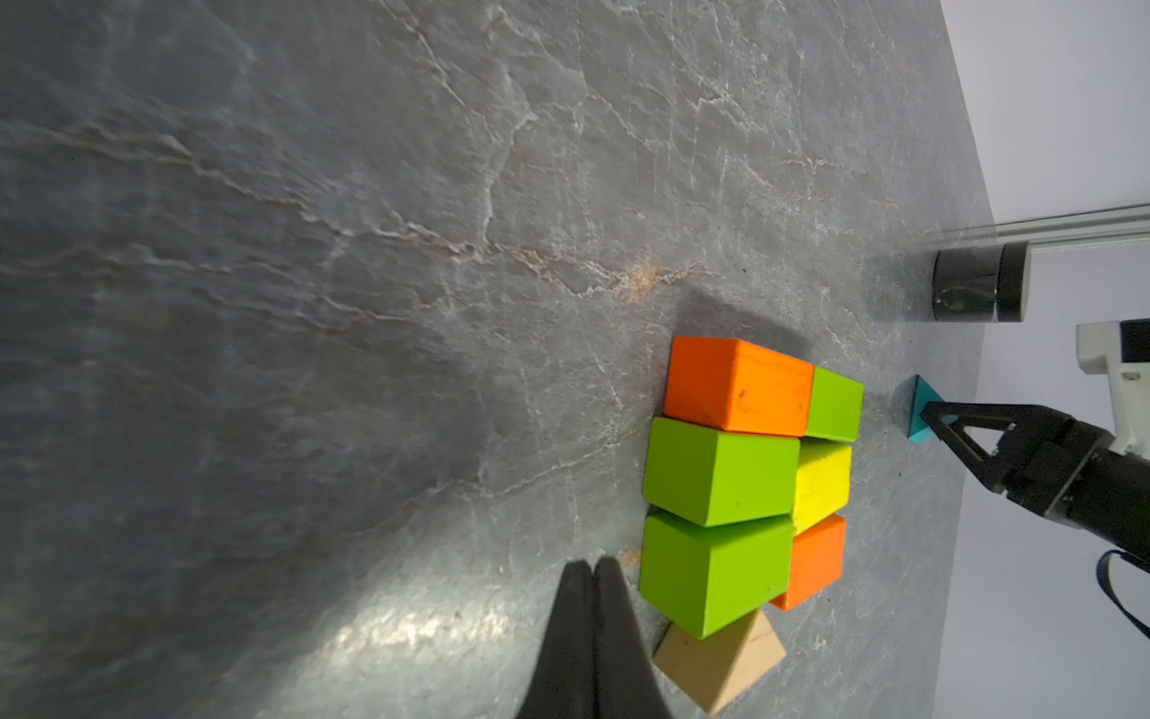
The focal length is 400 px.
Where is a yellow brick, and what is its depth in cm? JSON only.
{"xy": [824, 458], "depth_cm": 18.5}
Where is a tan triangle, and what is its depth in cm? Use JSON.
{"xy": [713, 667], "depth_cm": 15.3}
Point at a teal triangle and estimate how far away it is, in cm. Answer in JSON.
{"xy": [920, 432], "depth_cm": 36.9}
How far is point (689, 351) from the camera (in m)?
0.153
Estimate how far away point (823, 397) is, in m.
0.180
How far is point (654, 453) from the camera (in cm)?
15.2
